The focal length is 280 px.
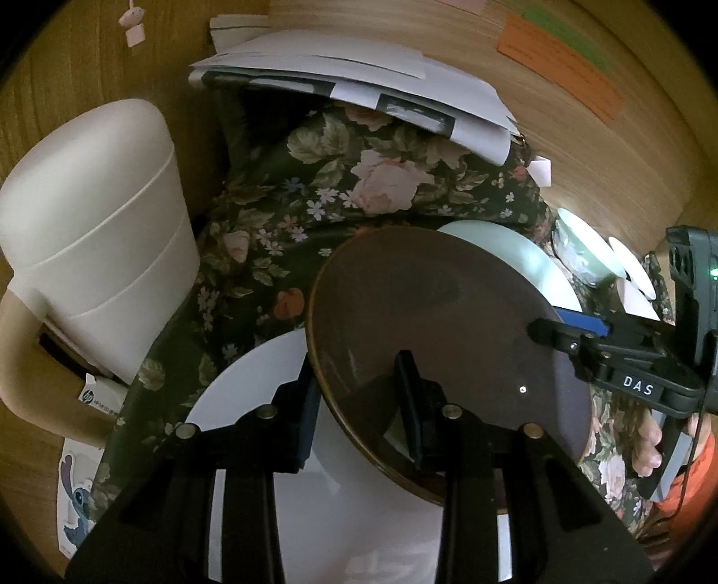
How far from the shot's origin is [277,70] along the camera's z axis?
114 mm

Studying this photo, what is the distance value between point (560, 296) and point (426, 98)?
0.235 m

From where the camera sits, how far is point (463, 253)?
0.217 m

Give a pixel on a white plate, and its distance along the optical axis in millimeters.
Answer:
[251,395], 118 millimeters

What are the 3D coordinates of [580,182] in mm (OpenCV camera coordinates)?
(337, -163, 293)

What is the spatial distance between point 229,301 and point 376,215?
0.127 m

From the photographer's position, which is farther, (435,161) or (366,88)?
(435,161)

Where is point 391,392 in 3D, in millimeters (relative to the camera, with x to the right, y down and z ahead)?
(14, 44, 112)

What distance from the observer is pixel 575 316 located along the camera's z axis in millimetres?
173

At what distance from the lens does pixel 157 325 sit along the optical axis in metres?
0.085

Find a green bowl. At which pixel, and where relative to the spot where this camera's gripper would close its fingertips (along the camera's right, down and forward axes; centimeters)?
[584, 252], offset (27.7, -8.0, 12.2)

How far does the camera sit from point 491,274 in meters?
0.210

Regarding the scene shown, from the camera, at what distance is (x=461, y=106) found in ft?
0.397

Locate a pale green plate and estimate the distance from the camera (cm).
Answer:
(507, 247), 26.0 cm

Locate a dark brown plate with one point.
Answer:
(449, 328)

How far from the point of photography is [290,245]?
0.208 metres

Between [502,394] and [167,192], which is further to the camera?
[502,394]

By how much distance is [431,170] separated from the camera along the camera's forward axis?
0.606 feet

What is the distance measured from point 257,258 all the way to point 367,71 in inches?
5.72

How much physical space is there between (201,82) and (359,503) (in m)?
0.261

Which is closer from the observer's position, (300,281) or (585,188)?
(300,281)

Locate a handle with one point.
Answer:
(24, 367)
